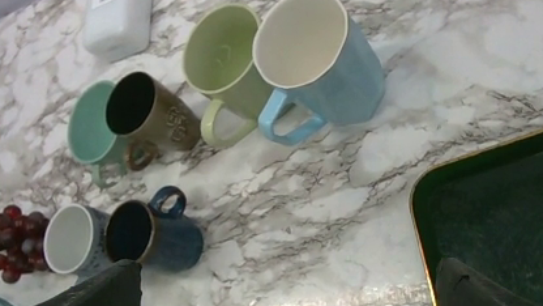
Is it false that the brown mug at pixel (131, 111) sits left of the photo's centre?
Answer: no
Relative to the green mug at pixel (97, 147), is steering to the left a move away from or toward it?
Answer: toward
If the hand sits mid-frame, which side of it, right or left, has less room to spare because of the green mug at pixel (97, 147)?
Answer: left
